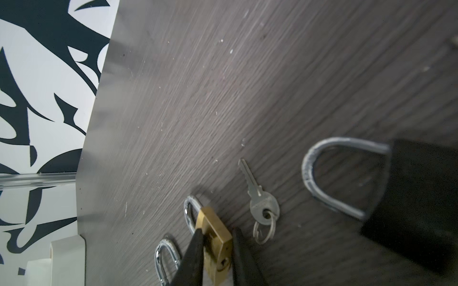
From the camera's view, which way would the black padlock seen at (408,217) have to be slid to move it toward the gripper, right or left?

left

To pass between the small key seen at (263,201) and the black padlock seen at (408,217) without going around either, which side of the small key seen at (263,201) should the fingers skim past, right or left?

right

In a nearest-first ordering of the brass padlock seen at (218,237) and the black padlock seen at (408,217) by distance from the camera, would placing the black padlock seen at (408,217) second be correct or wrong?

wrong

